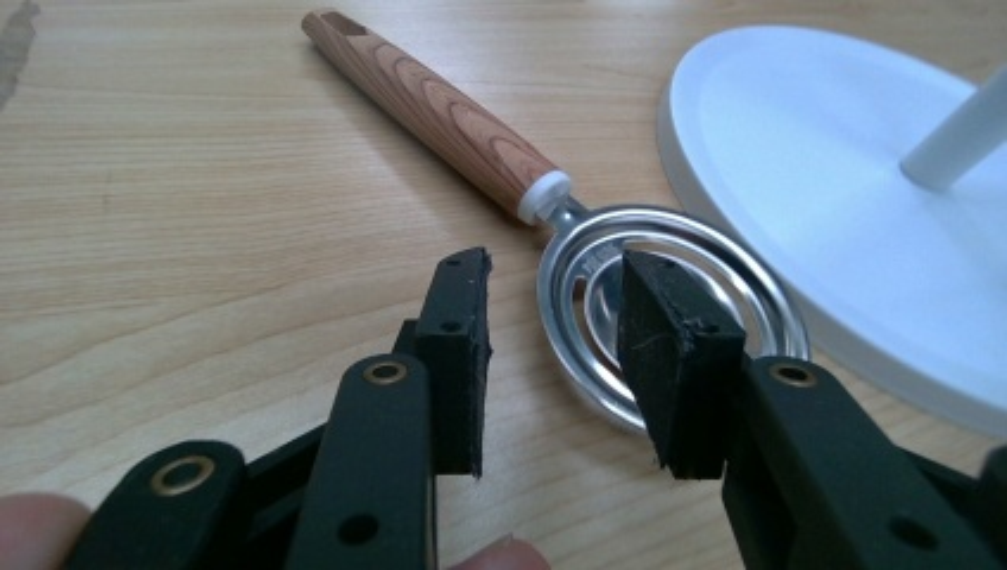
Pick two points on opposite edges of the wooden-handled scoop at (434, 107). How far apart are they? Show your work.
Real size ≈ 1.9 cm
Edge pixels: (413, 133), (453, 86)
Size in pixels = sqrt((453 - 413)^2 + (133 - 86)^2) = 62 px
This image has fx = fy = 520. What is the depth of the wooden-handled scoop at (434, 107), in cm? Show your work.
Depth = focal length * real size / size in pixels = 520 * 1.9 / 62 = 15.9 cm
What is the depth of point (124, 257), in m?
0.129
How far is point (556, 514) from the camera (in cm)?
11.2
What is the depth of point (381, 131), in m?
0.173
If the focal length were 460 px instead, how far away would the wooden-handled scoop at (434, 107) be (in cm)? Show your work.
Depth = focal length * real size / size in pixels = 460 * 1.9 / 62 = 14.1 cm
